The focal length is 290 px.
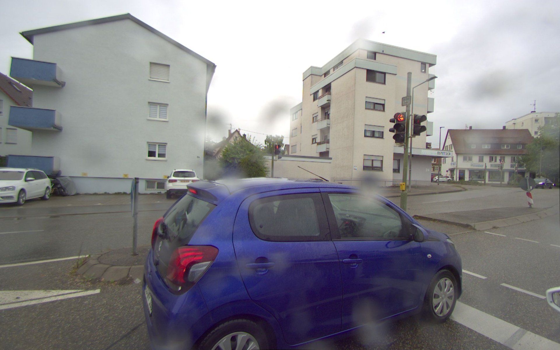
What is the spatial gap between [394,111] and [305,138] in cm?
3267

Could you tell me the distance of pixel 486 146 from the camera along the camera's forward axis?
6712 centimetres

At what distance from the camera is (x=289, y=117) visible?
5206cm

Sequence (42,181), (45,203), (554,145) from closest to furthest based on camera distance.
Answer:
(45,203) → (42,181) → (554,145)

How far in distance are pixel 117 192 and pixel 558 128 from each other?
74.6m

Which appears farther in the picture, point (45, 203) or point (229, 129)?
point (229, 129)

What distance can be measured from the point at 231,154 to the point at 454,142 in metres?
68.8

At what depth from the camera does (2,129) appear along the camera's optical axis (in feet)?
96.6

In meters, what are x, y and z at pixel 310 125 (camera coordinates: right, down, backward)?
(3.86, -6.70, -38.61)

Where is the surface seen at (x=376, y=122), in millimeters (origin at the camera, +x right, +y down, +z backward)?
(9892, -5571, -30185)

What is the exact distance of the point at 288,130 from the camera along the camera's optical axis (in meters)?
52.0

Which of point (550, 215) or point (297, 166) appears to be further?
point (297, 166)

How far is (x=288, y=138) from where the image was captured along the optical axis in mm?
52082

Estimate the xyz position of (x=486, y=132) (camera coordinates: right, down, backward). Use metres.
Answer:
(49.92, -10.46, -69.97)

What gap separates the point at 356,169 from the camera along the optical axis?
2945 centimetres

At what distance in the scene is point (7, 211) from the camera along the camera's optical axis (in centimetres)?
1091

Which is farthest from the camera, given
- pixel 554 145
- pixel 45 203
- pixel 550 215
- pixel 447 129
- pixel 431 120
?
pixel 447 129

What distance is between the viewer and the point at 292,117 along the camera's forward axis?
165 feet

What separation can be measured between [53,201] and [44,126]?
291 inches

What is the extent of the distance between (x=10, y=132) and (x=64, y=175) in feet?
65.6

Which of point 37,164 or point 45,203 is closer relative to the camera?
point 45,203

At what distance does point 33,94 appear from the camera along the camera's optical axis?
17.4 m

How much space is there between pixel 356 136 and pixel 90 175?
23107 mm
